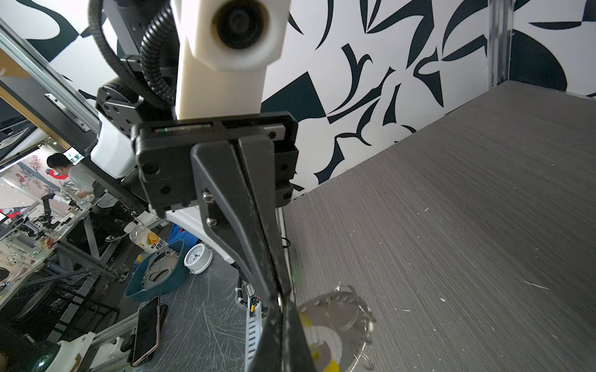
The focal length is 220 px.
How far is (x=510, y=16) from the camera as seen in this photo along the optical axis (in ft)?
1.931

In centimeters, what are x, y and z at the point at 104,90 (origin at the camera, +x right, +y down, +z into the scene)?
(-19.1, -8.9, 20.1)

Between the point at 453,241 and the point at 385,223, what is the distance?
0.126m

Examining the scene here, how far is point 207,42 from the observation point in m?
0.079

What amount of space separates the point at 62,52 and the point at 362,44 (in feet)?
2.417

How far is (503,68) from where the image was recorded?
65.7 centimetres

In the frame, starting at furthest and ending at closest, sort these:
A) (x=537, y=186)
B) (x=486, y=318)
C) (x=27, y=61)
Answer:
(x=27, y=61) → (x=537, y=186) → (x=486, y=318)

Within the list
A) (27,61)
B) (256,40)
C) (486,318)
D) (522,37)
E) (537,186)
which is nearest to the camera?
(256,40)

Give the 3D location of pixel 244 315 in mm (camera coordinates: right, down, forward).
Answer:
(-132, 291, 512)

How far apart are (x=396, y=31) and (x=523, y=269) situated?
551 millimetres

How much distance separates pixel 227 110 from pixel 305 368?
0.120 metres

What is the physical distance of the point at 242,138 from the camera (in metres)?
0.117

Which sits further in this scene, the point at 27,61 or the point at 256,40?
the point at 27,61

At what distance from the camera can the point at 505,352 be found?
30.4cm

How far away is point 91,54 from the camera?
0.490m

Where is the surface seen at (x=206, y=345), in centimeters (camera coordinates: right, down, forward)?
(-22.0, 35.8, 50.1)

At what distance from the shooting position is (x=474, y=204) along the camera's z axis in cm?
45.3

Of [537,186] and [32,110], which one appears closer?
[537,186]

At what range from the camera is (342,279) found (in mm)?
471

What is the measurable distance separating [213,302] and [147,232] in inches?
16.76

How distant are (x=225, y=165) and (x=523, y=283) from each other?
45.7 centimetres

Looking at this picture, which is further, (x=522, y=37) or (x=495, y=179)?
(x=522, y=37)

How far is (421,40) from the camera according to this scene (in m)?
0.608
